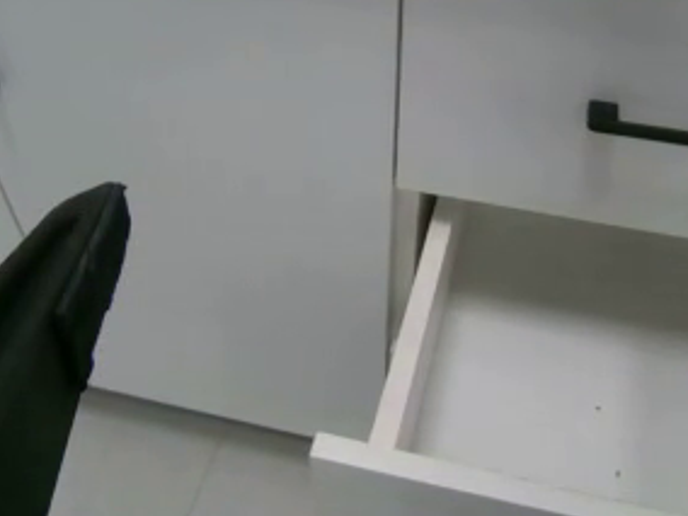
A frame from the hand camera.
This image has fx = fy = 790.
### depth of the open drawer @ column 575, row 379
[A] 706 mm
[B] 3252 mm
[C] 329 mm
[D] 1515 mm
A

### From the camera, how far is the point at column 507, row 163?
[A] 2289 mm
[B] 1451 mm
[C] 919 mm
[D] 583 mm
D

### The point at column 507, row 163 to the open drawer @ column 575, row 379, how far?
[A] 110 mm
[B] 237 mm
B

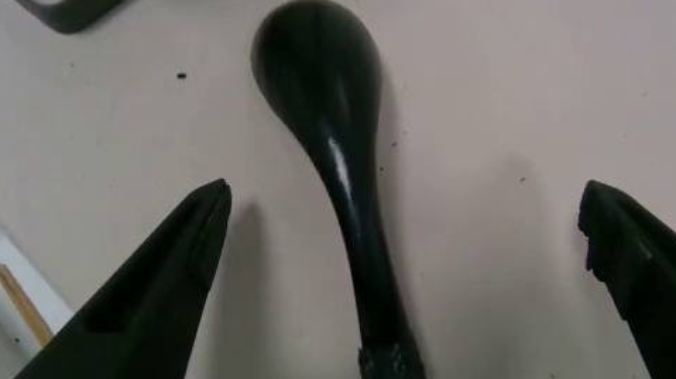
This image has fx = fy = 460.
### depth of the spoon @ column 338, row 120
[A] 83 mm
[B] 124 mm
B

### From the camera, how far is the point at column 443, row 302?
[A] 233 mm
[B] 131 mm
B

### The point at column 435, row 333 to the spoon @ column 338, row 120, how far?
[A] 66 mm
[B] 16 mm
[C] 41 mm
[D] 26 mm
A

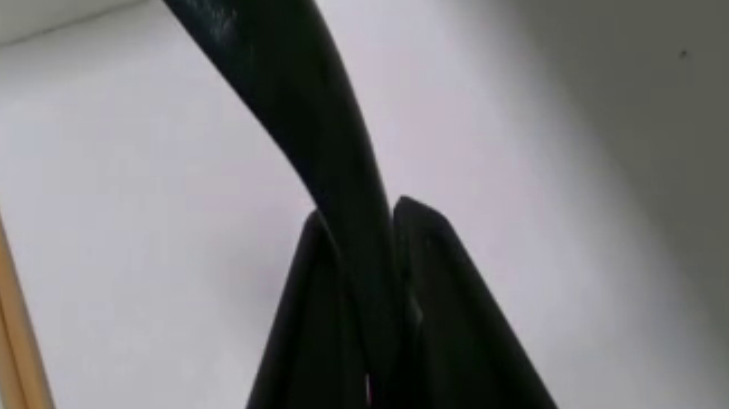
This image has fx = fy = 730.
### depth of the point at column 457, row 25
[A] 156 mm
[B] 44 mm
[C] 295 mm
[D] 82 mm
C

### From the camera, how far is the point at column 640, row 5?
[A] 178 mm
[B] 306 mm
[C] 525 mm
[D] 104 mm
B

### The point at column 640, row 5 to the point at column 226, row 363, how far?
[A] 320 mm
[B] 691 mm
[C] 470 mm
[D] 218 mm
D

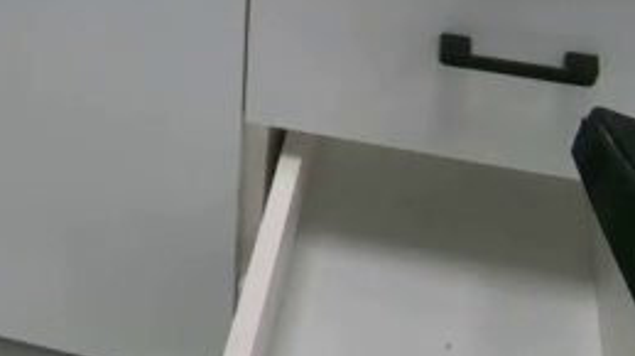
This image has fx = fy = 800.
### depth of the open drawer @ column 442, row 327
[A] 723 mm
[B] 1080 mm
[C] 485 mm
A

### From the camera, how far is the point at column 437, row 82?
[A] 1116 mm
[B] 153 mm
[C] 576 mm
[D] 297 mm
C

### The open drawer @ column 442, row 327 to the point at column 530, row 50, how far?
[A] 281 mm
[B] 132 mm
A

